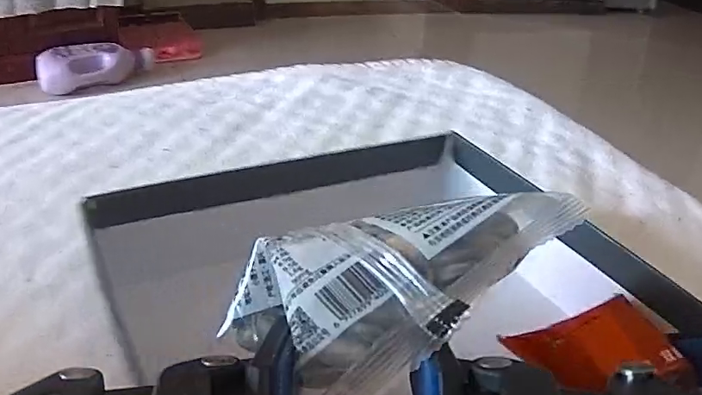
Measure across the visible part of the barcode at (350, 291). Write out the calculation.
Actual span: about 1.2 cm
Edge pixels: (328, 309), (371, 275)
Span in pixels = sqrt((371 - 328)^2 + (309 - 275)^2) = 55 px
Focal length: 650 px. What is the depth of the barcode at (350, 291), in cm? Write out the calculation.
Depth = focal length * actual span / span in pixels = 650 * 1.2 / 55 = 14.2 cm
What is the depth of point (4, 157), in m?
0.340
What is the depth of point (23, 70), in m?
1.672
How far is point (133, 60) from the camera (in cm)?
173.1
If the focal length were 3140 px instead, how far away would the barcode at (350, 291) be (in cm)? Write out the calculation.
Depth = focal length * actual span / span in pixels = 3140 * 1.2 / 55 = 68.5 cm
